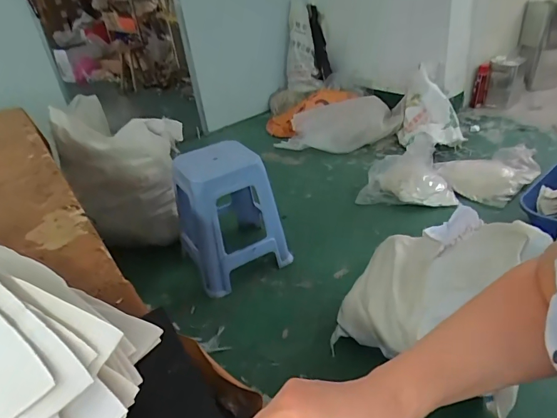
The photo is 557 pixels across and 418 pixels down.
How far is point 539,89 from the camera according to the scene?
91.32 inches

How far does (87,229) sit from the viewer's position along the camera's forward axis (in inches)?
28.09

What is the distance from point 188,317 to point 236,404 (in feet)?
3.087

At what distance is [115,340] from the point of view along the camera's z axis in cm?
37.8

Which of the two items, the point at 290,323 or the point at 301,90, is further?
the point at 301,90

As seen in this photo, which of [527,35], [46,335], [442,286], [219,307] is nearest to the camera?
[46,335]

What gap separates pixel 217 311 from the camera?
4.733ft

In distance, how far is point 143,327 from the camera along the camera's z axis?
0.465 m

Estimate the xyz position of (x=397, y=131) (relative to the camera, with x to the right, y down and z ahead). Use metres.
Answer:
(0.700, -0.456, 2.369)

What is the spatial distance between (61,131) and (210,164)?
58.9 centimetres

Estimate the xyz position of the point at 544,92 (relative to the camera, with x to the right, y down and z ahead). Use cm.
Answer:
(153.9, -67.2, 232.6)

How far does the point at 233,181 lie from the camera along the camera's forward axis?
1.434 meters

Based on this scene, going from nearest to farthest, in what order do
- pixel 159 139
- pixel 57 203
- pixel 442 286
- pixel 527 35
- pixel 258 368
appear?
1. pixel 57 203
2. pixel 442 286
3. pixel 258 368
4. pixel 159 139
5. pixel 527 35

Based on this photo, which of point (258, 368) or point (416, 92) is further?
point (416, 92)

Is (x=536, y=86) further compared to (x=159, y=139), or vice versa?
(x=536, y=86)

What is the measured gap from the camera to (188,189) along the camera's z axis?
1380 mm

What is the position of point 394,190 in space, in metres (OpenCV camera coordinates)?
(0.543, -0.086, 1.878)

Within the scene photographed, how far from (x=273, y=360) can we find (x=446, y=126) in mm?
1626

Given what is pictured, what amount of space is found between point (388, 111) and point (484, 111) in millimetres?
559

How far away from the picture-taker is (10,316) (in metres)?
0.373

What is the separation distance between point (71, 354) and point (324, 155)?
6.935 ft

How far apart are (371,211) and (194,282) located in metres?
0.856

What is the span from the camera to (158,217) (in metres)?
1.653
